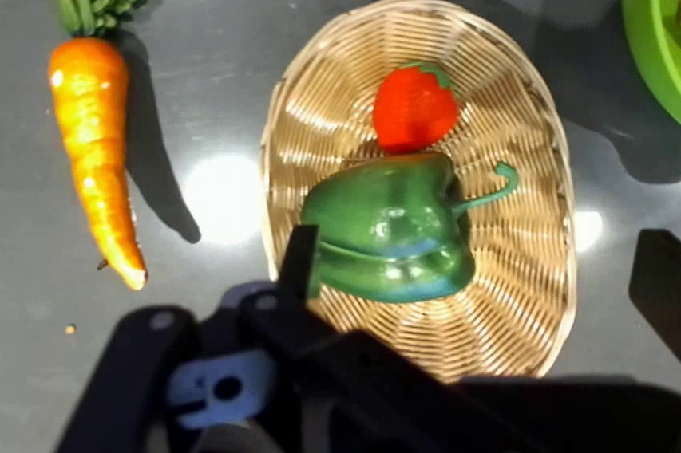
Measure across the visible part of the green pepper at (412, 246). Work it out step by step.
Physical size ≈ 7.0 cm
Endpoints: (406, 155), (416, 302)
Size in the image = √((416 − 406)² + (302 − 155)²) = 147 px
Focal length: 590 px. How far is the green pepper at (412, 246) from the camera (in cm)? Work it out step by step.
Depth = focal length × physical size ÷ size in the image = 590 × 7.0 ÷ 147 = 28.1 cm
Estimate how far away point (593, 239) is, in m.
0.357
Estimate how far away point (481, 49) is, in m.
0.296
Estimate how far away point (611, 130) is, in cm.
34.6
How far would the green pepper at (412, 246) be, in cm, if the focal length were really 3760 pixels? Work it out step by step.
Depth = focal length × physical size ÷ size in the image = 3760 × 7.0 ÷ 147 = 179.0 cm
